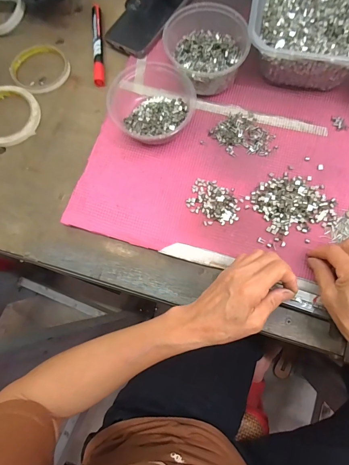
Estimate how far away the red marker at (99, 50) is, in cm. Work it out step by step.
Opposite edges: (97, 4), (99, 87)
Physical size parallel to the image plane ≈ 12.8 cm
Size in the image = √((99 - 97)² + (87 - 4)²) = 83 px
Focal length ≈ 300 px
Depth = focal length · physical size / size in the image = 300 · 12.8 / 83 = 46.3 cm
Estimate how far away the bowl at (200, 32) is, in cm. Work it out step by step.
Opposite edges: (206, 2), (206, 96)
Physical size parallel to the image plane ≈ 13.3 cm
Size in the image = 96 - 2 = 94 px
Depth = focal length · physical size / size in the image = 300 · 13.3 / 94 = 42.4 cm
